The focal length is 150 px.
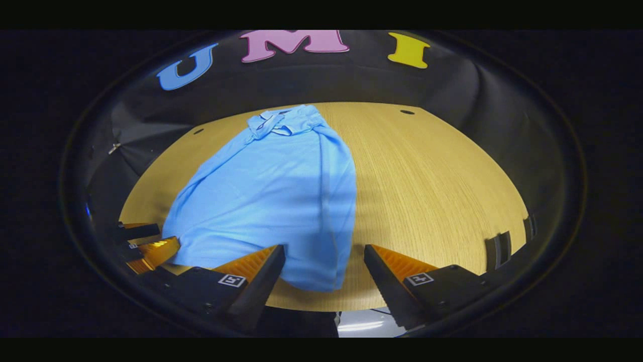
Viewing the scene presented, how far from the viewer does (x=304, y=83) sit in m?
0.445

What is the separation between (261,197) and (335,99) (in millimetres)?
592

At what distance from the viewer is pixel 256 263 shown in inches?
4.05

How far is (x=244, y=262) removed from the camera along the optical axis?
0.100 meters

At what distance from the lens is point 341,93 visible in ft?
1.646

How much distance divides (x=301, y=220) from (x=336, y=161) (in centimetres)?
13.0

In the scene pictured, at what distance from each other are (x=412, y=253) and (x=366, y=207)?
96mm

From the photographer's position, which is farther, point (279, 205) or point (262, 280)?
point (279, 205)

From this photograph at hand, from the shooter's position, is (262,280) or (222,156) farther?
(222,156)

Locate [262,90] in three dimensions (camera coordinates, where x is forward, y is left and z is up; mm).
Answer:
(454, 252, 498)

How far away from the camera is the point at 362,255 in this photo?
6.11 inches

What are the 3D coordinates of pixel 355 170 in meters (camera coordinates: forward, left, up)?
(0.241, -0.054, 0.041)

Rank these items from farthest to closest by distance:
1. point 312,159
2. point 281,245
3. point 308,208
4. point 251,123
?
point 251,123 > point 312,159 > point 308,208 > point 281,245

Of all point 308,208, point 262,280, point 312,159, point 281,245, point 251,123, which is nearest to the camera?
point 262,280

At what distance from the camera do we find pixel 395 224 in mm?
175

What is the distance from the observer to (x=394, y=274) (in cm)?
8.1

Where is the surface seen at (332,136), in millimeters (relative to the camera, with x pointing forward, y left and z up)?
(304, -23, 138)

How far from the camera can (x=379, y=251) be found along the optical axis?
0.412ft

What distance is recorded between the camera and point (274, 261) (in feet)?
0.380

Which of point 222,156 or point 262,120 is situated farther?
point 262,120

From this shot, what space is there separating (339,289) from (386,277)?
7.7 cm

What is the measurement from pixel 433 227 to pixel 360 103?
1.916ft
